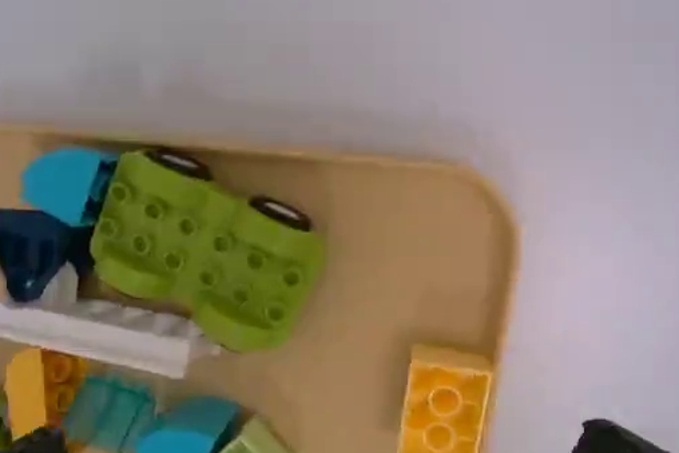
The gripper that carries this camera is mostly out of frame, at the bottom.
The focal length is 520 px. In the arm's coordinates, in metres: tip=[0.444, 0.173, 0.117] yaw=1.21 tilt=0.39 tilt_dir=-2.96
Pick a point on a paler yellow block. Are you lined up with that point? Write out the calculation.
Paler yellow block: pixel (42, 377)
Going straight down, the gripper lands at: (391, 301)
Offset right in the picture ≈ -0.154 m
Offset up in the picture ≈ -0.034 m
Picture right, in the arm's axes = (cos(yaw), sin(yaw)) = (cos(1.21), sin(1.21)) = (0.353, 0.936)
Picture up, in the arm's axes = (-sin(yaw), cos(yaw)) = (-0.936, 0.353)
Move = offset right · picture right + offset up · picture up = -0.154 · (0.353, 0.936) + (-0.034) · (-0.936, 0.353) = (-0.023, -0.156) m
Target = tip + move = (0.444, 0.173) + (-0.023, -0.156) = (0.421, 0.017) m
Length of the move = √((-0.023)² + (-0.156)²) = 0.158 m
Lined up (within 0.02 m)? 0.158 ≥ 0.02, so no
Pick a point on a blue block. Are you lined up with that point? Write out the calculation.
Blue block: pixel (197, 426)
Going straight down, the gripper lands at: (391, 301)
Offset right in the picture ≈ -0.084 m
Offset up in the picture ≈ -0.055 m
Picture right, in the arm's axes = (cos(yaw), sin(yaw)) = (cos(1.21), sin(1.21)) = (0.353, 0.936)
Picture up, in the arm's axes = (-sin(yaw), cos(yaw)) = (-0.936, 0.353)
Move = offset right · picture right + offset up · picture up = -0.084 · (0.353, 0.936) + (-0.055) · (-0.936, 0.353) = (0.022, -0.098) m
Target = tip + move = (0.444, 0.173) + (0.022, -0.098) = (0.466, 0.075) m
Length of the move = √(0.022² + (-0.098)²) = 0.100 m
Lined up (within 0.02 m)? 0.100 ≥ 0.02, so no
